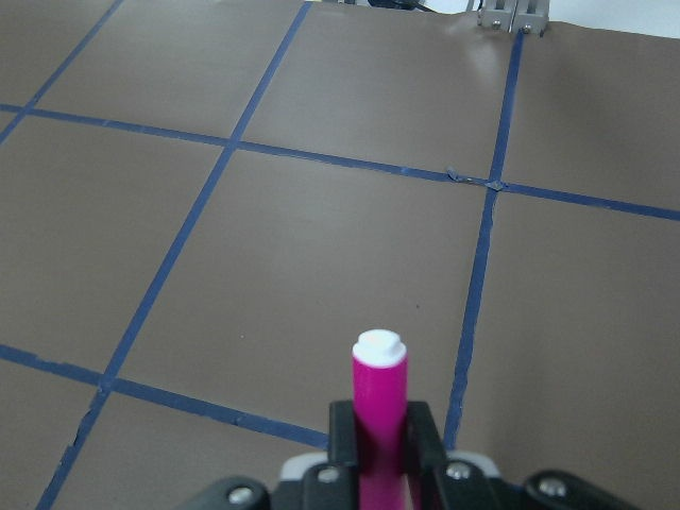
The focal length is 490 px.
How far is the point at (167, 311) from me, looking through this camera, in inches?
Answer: 14.9
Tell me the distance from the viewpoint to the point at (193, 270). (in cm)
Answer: 39.7
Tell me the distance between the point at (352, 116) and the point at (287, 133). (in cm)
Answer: 6.5
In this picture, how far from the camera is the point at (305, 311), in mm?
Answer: 372
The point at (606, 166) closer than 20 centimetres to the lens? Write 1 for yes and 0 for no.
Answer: 0
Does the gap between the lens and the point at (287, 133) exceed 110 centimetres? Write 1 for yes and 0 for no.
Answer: 0
